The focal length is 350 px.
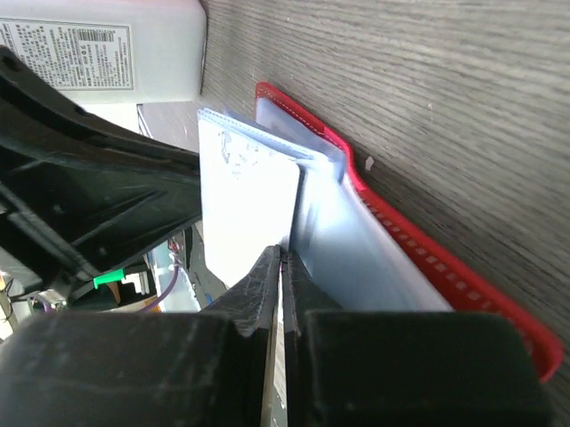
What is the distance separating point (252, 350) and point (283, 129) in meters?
0.120

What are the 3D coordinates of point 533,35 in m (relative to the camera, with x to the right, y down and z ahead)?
(0.049, -0.035, 0.068)

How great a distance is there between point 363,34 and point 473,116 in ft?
0.157

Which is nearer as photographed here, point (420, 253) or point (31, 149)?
point (420, 253)

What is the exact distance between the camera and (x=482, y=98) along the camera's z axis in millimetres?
80

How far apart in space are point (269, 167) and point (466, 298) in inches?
3.38

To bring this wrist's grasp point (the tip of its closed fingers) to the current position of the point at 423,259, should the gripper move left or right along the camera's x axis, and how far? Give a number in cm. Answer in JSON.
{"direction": "right", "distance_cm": 4.0}

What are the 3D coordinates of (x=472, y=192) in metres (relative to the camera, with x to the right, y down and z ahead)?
(0.046, -0.005, 0.086)

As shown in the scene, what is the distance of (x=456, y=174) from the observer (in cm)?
8.9

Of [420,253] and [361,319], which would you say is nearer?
[361,319]

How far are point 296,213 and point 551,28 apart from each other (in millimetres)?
96

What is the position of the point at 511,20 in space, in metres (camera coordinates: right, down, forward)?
(0.047, -0.040, 0.072)

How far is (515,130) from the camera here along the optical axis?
0.244ft

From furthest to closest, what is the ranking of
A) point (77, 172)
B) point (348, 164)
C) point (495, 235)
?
point (77, 172)
point (348, 164)
point (495, 235)

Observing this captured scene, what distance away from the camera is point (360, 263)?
0.376 feet

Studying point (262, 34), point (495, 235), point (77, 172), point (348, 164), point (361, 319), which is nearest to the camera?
point (361, 319)

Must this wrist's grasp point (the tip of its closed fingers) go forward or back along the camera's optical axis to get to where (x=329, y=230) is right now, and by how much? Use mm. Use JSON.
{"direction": "back", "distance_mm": 21}

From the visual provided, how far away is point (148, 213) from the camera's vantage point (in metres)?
0.170

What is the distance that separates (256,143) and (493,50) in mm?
88

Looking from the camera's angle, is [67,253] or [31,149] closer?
[31,149]

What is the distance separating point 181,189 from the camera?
0.166 m

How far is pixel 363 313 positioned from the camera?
0.035 metres

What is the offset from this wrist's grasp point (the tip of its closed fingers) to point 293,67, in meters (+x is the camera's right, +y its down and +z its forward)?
(0.006, -0.081, 0.001)

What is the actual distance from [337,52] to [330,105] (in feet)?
0.060

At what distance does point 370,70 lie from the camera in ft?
0.360

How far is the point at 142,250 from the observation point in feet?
0.581

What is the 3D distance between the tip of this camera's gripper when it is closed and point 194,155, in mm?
72
